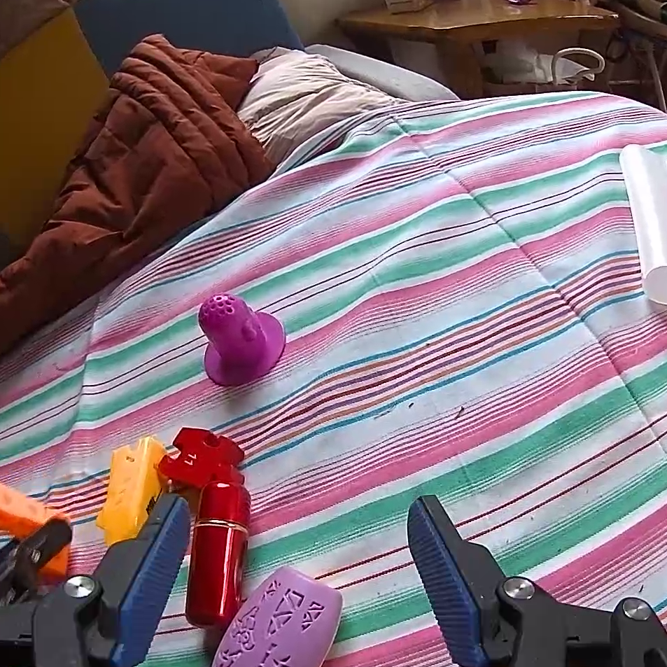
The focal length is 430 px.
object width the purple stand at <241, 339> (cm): 4.9
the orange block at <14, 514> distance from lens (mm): 201
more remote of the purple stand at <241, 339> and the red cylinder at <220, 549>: purple stand
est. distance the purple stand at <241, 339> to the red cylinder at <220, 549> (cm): 12.1
